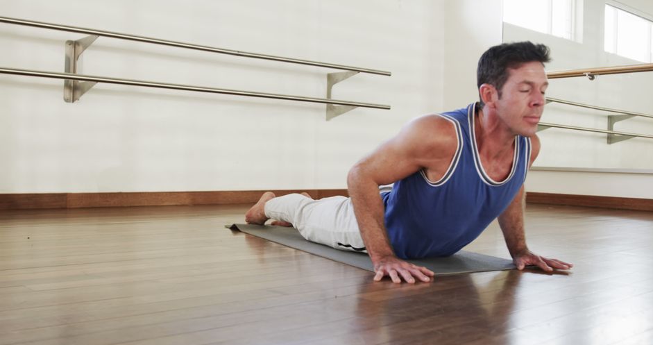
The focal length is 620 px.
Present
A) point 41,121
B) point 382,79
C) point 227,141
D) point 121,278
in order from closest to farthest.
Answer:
1. point 121,278
2. point 41,121
3. point 227,141
4. point 382,79

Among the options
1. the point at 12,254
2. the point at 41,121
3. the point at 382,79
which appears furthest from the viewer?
the point at 382,79

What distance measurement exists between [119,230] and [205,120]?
1432 mm

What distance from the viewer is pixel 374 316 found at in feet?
3.71

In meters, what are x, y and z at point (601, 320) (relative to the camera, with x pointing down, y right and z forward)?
(0.27, 0.50, 1.14)

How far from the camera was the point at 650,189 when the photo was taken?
392cm

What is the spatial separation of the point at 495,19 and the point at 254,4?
1917 millimetres

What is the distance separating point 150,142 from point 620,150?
2988mm

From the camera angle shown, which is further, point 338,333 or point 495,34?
point 495,34

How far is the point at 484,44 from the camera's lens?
4.73 meters

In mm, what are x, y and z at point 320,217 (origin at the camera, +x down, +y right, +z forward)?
(147, -21, 2010)

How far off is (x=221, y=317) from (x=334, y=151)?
321 cm

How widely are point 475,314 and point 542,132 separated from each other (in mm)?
3612

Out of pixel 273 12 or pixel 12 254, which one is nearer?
pixel 12 254

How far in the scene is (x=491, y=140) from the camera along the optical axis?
1.49m

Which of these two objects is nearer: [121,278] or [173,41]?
[121,278]

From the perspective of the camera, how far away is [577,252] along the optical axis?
6.70 ft

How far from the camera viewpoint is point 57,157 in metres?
3.07

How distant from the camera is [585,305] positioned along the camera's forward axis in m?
1.26

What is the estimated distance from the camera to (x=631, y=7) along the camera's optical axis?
414cm

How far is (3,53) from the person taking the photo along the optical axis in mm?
2904

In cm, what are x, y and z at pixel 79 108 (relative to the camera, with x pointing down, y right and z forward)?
(-33, -126, 313)

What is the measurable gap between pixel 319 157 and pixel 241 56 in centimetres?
95
